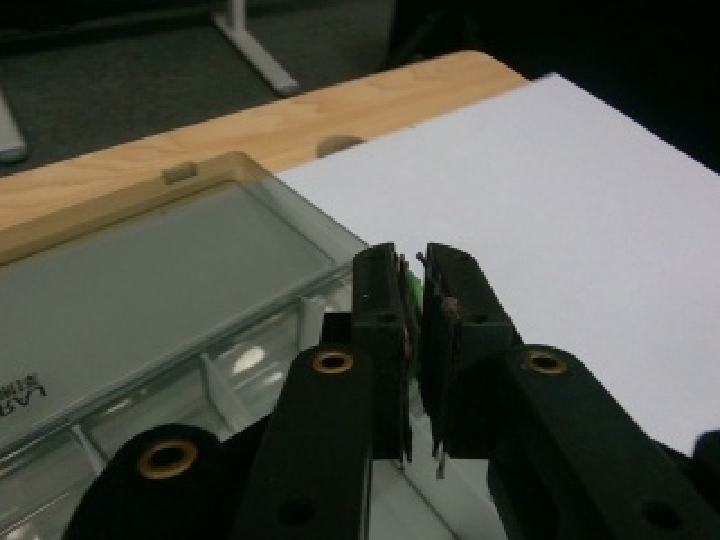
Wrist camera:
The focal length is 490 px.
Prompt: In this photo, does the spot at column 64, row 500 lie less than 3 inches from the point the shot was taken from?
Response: no

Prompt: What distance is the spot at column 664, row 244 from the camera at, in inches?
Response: That's 13.4 inches.

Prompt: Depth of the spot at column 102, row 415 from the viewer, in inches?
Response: Its depth is about 7.0 inches.

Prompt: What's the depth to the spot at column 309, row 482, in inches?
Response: 2.0 inches, roughly.

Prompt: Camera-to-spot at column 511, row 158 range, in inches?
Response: It's roughly 14.9 inches from the lens.

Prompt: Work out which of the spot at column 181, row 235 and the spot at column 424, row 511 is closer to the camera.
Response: Should be the spot at column 424, row 511.

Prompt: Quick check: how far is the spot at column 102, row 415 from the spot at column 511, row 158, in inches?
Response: I'd say 12.7 inches.

